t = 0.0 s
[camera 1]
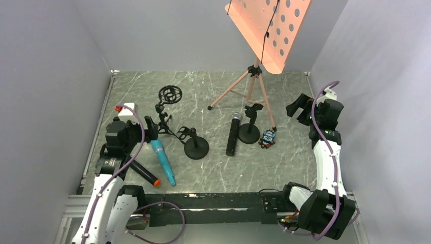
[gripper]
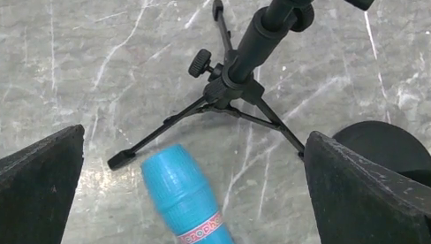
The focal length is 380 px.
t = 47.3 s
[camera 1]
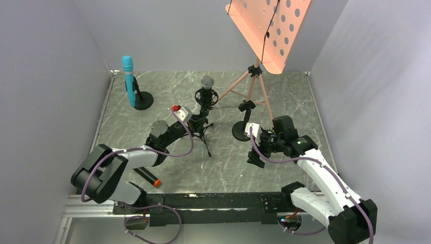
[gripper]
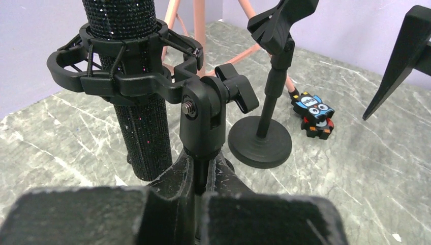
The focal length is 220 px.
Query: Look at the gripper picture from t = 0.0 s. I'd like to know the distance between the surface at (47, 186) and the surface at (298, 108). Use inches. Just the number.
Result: 10.9
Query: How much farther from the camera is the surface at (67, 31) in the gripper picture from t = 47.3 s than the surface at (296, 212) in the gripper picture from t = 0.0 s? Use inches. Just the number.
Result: 4.0
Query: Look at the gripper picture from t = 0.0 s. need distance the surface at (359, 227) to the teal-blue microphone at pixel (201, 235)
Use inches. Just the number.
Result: 7.8
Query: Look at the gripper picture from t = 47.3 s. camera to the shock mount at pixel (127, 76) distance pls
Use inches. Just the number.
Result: 4.9
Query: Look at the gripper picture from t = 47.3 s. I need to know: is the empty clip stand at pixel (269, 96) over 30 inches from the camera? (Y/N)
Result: N
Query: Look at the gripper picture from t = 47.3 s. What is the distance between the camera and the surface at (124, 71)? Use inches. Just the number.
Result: 5.4
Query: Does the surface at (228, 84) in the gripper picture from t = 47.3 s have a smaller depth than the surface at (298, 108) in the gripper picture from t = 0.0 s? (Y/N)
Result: Y
